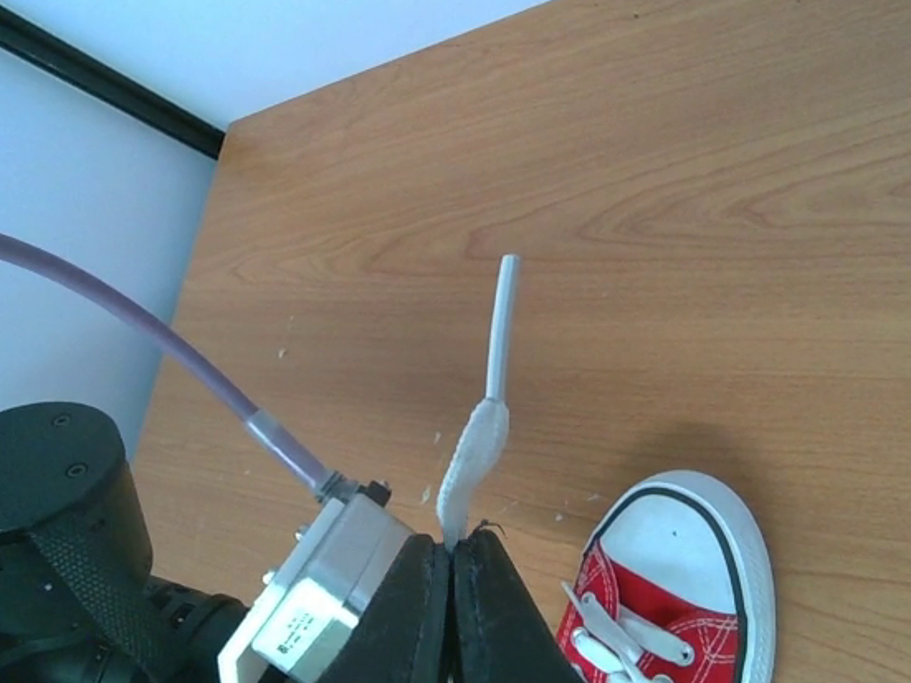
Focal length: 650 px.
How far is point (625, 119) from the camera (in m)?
0.417
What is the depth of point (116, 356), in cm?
73.9
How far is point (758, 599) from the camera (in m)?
0.270
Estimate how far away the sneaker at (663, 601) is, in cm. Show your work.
Physical span ≈ 8.7 cm
Edge pixels: (571, 601), (774, 601)
Span in the image = 774 - 571 = 203 px
Distance = focal length * physical span / span in the image = 650 * 8.7 / 203 = 27.9 cm
